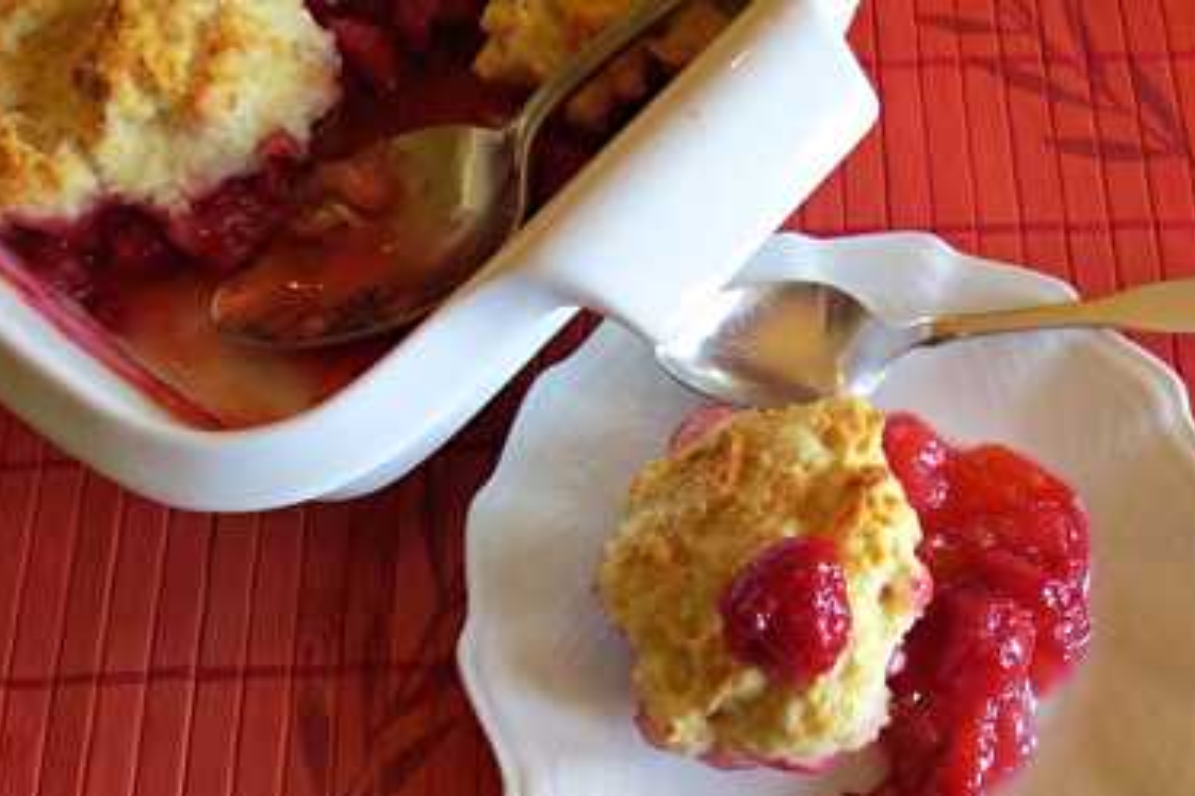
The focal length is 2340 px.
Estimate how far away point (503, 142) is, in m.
0.521
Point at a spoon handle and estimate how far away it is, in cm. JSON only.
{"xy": [1174, 308], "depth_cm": 53.7}
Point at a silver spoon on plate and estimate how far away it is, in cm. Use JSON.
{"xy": [867, 343], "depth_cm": 53.5}
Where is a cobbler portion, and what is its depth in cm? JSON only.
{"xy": [768, 586], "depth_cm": 47.2}
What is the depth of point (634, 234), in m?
0.447
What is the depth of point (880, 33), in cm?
60.4
